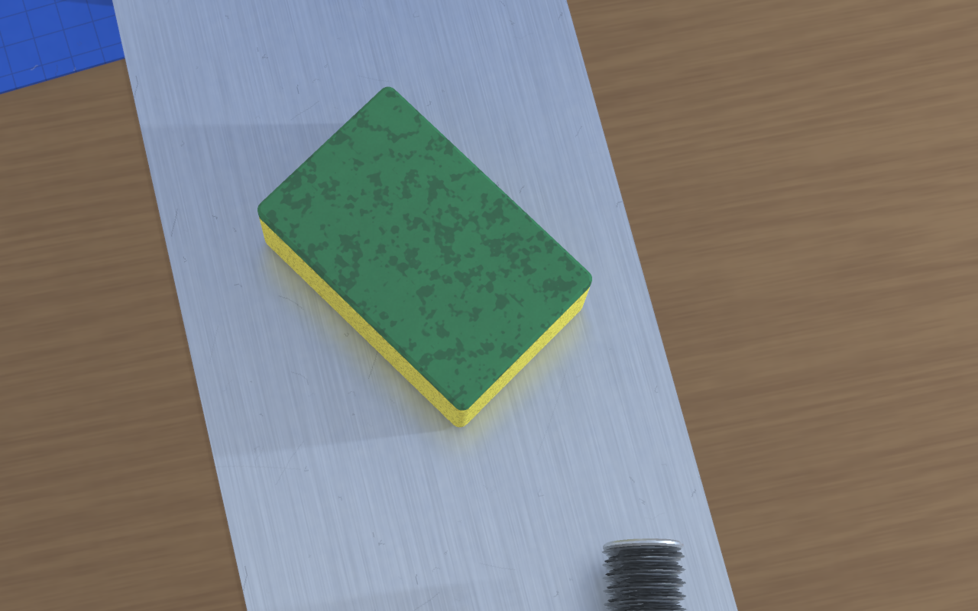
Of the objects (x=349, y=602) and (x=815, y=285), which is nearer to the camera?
(x=349, y=602)

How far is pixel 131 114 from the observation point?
912 millimetres

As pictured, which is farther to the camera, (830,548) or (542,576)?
(830,548)

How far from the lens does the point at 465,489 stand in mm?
625

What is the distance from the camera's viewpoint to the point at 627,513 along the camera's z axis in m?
0.625

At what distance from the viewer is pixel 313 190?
610 millimetres

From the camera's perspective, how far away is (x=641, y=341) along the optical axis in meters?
0.640

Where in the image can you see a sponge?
[424,256]

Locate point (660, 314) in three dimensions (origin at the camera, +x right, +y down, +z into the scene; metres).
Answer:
(0.081, 0.004, 0.899)

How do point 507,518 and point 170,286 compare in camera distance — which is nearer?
point 507,518

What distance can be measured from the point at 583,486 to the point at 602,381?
0.036 metres

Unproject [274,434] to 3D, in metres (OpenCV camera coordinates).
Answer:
(-0.070, 0.042, 0.627)

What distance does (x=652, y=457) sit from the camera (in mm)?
630

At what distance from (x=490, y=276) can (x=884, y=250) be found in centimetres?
35.9

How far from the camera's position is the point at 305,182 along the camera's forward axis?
2.005 ft

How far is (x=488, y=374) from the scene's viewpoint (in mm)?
598

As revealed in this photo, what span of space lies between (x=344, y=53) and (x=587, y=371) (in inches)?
5.46

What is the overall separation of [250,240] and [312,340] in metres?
0.040
